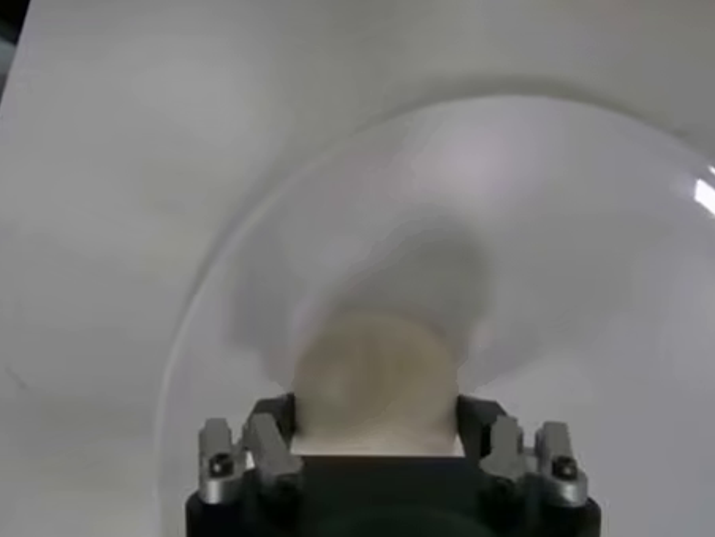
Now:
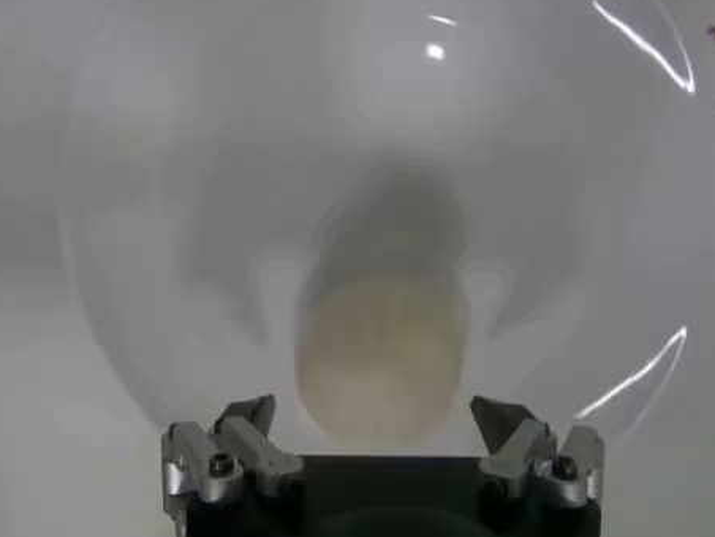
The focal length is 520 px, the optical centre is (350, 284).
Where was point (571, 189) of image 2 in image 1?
[696, 457]
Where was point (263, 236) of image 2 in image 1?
hidden
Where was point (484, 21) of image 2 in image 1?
[620, 266]
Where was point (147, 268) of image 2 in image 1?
hidden
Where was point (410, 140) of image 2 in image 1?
[525, 382]
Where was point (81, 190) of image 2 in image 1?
[175, 401]
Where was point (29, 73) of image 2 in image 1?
[140, 261]
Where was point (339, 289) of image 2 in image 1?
hidden
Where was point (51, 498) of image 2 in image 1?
out of view
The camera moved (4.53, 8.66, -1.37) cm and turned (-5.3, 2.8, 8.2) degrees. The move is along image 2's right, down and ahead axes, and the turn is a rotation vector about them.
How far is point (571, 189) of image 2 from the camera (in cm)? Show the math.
Same point in image 1: (696, 457)
Lens distortion: small
With the camera's turn undone = (696, 457) rotated by (5.3, -2.8, -8.2) degrees = (670, 355)
Parallax in y = 355 − 189 = 166 px
Pixels from centre = 355 − 284 = 71 px
Depth = (focal length × move down − pixels from centre × move ahead) ÷ parallax = (520 × 8.66 − 71 × (-1.37)) ÷ 166 = (4503.2 − (-97.27)) ÷ 166 = 4600.47 ÷ 166 = 27.7 cm
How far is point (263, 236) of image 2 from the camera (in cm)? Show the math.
Same point in image 1: hidden, so can't triangulate
Depth ≈ 26.3 cm
